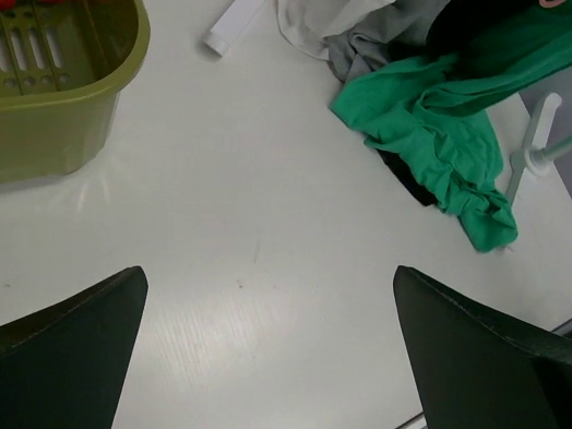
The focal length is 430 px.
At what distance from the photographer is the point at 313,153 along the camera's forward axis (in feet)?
1.794

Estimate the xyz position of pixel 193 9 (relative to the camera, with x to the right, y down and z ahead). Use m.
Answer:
(-0.117, -0.259, 0.540)

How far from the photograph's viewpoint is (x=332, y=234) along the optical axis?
0.519m

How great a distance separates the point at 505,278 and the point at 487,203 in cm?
11.6

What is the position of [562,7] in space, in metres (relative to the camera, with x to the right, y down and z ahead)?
(0.286, -0.215, 0.453)

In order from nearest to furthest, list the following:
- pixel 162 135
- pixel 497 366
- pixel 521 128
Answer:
pixel 497 366 → pixel 162 135 → pixel 521 128

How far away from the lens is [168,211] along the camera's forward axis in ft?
1.449

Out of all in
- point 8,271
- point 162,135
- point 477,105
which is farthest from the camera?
point 477,105

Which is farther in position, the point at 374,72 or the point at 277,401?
the point at 374,72

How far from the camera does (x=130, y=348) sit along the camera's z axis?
0.134 m

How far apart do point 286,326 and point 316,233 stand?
0.117m

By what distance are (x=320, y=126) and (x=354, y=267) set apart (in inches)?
7.51

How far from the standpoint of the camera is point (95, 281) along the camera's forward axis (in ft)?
1.280

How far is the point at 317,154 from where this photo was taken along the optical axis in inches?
21.61

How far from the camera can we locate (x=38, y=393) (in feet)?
0.265

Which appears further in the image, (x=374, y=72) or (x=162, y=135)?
(x=374, y=72)

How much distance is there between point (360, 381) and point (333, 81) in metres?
0.394

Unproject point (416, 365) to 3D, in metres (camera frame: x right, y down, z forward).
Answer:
(0.039, 0.045, 0.128)

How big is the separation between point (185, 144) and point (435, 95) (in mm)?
330

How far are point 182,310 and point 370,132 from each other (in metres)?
0.339

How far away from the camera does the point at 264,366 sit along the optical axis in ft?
1.413

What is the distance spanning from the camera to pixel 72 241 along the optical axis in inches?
15.46
